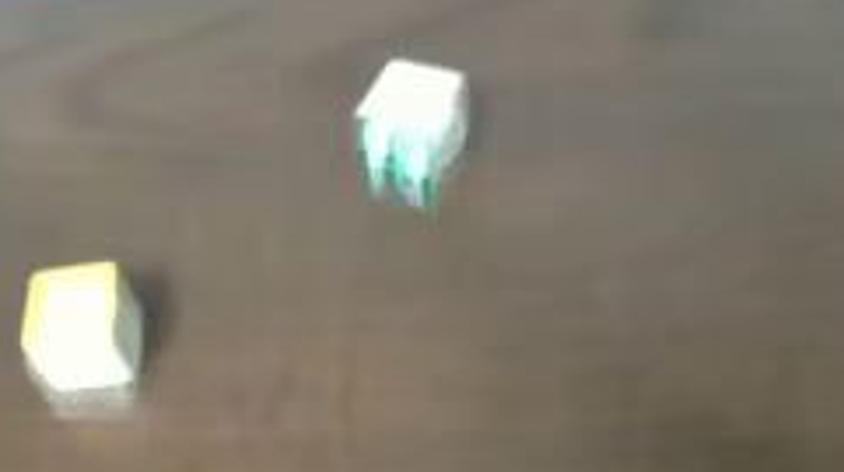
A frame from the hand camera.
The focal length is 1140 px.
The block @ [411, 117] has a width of thirty-nine millimetres.
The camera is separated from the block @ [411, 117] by three hundred ninety-eight millimetres.
